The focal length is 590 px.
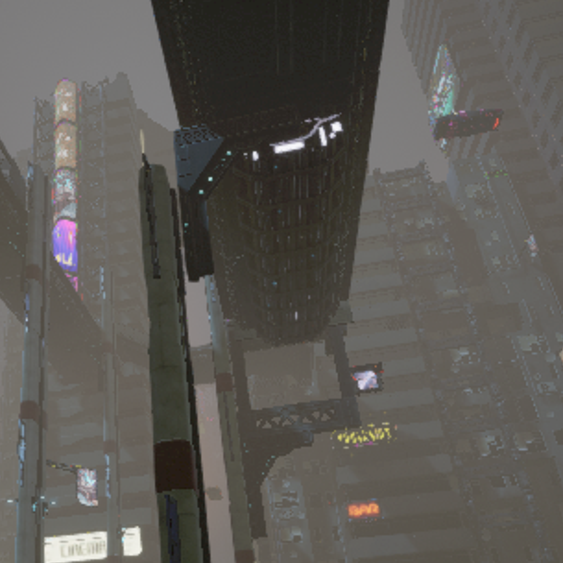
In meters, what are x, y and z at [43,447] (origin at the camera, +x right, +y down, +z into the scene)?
(-12.92, 8.91, 29.54)

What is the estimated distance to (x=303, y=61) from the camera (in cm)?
1755

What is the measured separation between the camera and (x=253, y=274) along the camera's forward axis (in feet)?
77.0

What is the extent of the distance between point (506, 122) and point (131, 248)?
143 feet

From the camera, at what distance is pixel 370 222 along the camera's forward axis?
63.7 meters

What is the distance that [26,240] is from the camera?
119ft

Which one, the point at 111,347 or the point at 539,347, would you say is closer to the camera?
the point at 111,347

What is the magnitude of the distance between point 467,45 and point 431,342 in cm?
4322

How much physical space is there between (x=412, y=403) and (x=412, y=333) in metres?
6.81

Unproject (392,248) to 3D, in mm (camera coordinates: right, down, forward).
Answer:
(10091, -2677, 61384)

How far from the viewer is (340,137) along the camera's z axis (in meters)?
19.1

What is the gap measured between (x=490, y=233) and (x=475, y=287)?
251 inches

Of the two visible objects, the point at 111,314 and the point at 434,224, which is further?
the point at 434,224

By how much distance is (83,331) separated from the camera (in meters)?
49.0

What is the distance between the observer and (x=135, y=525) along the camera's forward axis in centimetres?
4803

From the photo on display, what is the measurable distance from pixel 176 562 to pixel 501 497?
1836 inches

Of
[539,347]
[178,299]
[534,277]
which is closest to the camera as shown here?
[178,299]

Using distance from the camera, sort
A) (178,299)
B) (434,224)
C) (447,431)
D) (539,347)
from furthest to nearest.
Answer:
(434,224) → (539,347) → (447,431) → (178,299)

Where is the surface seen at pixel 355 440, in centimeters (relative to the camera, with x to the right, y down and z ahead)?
(611, 1355, 5039)

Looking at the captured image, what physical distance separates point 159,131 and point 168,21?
6663cm

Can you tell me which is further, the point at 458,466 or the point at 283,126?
the point at 458,466

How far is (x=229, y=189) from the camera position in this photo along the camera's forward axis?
2086cm

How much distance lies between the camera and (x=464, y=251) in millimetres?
68071
